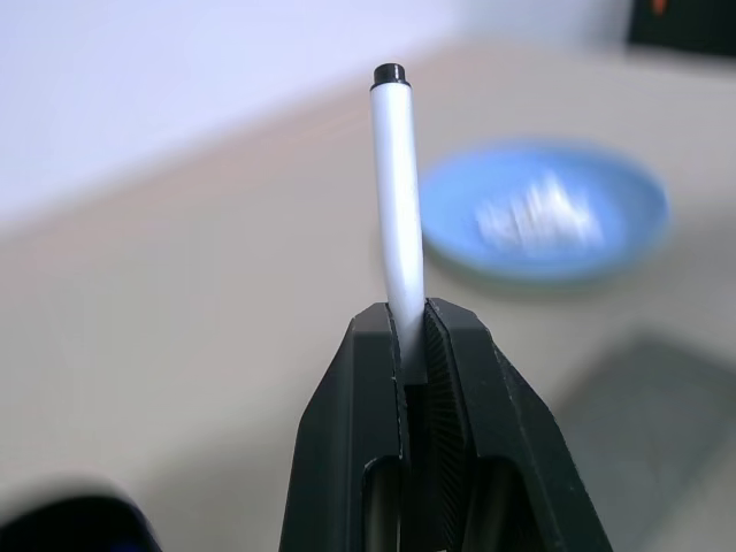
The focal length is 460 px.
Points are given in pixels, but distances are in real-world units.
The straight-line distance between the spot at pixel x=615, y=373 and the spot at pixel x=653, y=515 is 0.078 m.
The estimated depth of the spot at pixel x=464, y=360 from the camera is 0.069 m.
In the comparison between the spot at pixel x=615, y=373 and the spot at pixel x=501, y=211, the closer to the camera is the spot at pixel x=615, y=373.
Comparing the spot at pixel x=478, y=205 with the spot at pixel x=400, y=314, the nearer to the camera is the spot at pixel x=400, y=314.
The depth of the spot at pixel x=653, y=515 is 0.196 m.
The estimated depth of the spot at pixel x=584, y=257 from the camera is 0.317 m.
